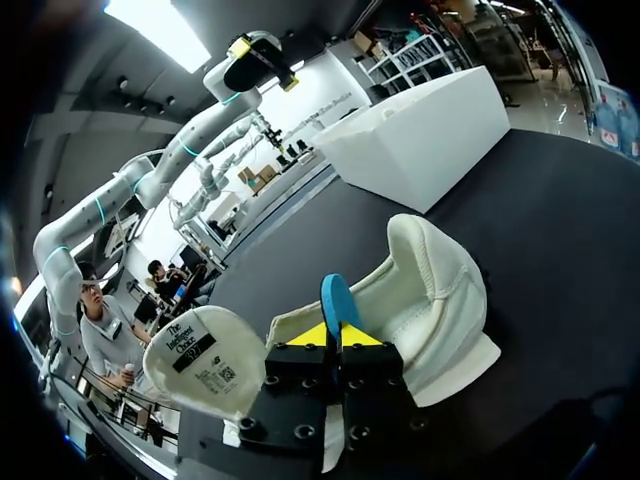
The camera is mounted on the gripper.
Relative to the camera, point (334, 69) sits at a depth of 340 cm.
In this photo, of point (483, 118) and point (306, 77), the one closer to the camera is point (483, 118).
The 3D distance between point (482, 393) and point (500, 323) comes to 6 cm.
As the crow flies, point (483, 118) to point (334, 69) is 484 cm.
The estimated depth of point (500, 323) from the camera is 12 cm.
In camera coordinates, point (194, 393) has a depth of 8 cm.
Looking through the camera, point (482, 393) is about 9 cm away.
